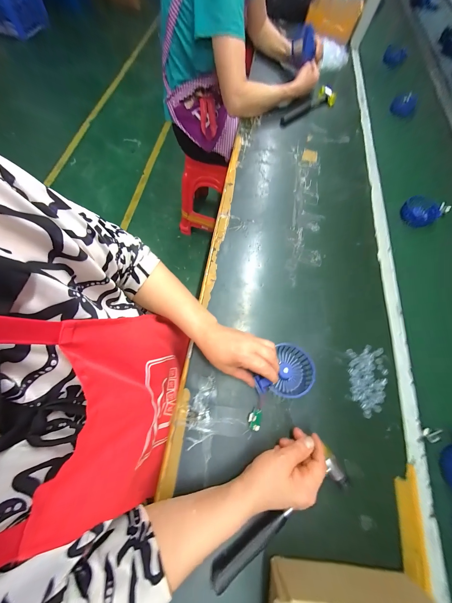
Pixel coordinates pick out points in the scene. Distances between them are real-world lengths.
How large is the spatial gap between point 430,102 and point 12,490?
1.842 m

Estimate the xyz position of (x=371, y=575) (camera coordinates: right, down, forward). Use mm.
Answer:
(197, 369, 274)

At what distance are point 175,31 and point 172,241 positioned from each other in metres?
0.862

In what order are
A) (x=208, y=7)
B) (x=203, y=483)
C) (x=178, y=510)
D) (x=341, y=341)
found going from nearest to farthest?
(x=178, y=510)
(x=203, y=483)
(x=341, y=341)
(x=208, y=7)

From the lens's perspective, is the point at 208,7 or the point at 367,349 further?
the point at 208,7

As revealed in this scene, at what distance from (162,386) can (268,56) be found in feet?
3.845

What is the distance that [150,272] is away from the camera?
340 mm

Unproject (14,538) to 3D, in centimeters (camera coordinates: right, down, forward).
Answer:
(-16.6, 18.7, 16.0)

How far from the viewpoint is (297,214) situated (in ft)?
1.717

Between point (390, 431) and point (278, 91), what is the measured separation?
0.911 metres

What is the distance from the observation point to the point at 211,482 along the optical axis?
30.8 centimetres

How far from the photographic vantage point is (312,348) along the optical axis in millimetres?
407

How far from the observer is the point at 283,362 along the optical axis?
1.239 feet

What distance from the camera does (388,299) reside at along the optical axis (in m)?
0.447

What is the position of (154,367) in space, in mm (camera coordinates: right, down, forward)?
(-106, 99, 302)

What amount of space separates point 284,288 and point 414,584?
0.456 meters

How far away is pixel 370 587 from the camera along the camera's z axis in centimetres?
25.4

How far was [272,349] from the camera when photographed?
0.344 meters

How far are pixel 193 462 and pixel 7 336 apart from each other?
0.309 meters

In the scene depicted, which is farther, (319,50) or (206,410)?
(319,50)

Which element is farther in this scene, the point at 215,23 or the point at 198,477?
the point at 215,23

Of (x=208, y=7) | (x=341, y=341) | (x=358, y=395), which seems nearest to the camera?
(x=358, y=395)

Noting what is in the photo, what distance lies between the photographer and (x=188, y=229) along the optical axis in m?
1.284
